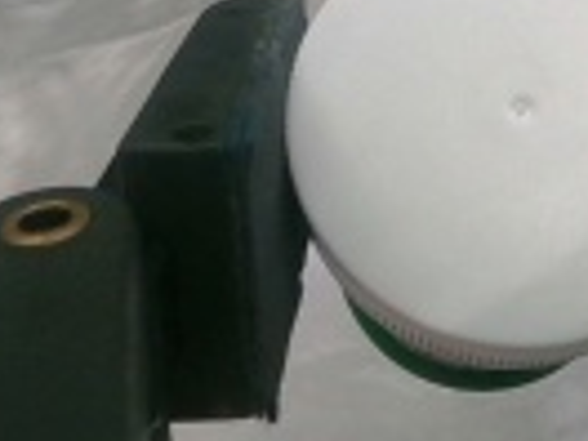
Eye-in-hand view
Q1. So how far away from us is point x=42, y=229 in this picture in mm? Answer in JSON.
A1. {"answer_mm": 82}

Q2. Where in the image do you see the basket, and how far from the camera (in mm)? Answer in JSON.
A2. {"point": null, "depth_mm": null}

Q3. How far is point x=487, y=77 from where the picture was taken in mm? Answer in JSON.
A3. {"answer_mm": 93}

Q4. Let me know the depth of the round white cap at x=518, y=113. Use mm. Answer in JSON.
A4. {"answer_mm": 92}

